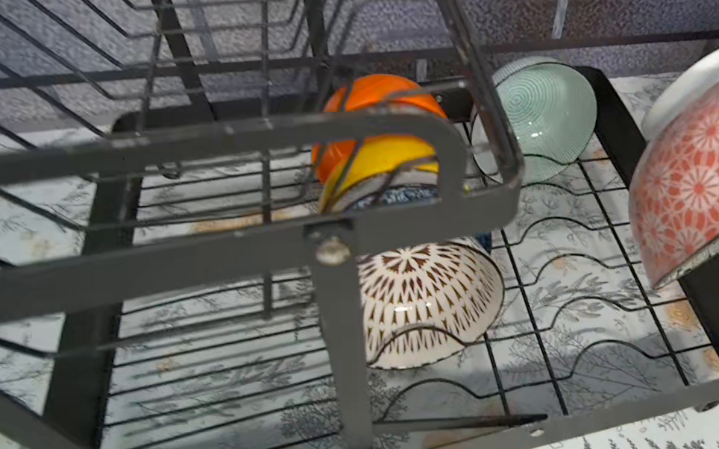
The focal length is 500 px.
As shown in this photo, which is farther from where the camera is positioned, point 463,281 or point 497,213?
point 463,281

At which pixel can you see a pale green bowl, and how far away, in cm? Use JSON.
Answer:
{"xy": [542, 115], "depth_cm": 40.4}

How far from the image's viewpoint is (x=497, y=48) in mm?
521

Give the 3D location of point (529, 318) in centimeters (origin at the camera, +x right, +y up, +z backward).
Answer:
(12.9, -6.6, -36.2)

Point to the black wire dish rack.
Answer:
(225, 261)

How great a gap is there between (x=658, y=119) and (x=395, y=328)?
0.746 feet

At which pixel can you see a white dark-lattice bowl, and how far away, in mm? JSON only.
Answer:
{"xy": [426, 301], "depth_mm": 356}

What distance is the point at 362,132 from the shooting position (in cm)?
10.5

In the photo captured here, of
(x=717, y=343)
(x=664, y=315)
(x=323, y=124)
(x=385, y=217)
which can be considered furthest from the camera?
(x=664, y=315)

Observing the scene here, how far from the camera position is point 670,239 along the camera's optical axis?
0.146 meters

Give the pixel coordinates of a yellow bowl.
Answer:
(379, 162)

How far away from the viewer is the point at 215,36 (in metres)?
0.498

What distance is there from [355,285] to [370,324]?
215 millimetres

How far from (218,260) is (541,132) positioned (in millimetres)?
356

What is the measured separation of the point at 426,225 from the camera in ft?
0.420

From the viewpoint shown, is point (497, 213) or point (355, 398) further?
point (355, 398)

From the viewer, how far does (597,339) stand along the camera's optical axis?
1.140 feet

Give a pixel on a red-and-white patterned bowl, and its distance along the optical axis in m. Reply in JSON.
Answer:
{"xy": [705, 168], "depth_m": 0.134}

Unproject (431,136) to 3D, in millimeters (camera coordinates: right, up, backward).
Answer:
(16, 18, -108)

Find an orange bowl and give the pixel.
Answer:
[377, 107]

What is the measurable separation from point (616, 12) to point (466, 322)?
381 millimetres

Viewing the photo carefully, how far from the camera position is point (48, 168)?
104 millimetres

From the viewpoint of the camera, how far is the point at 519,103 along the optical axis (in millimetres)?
393
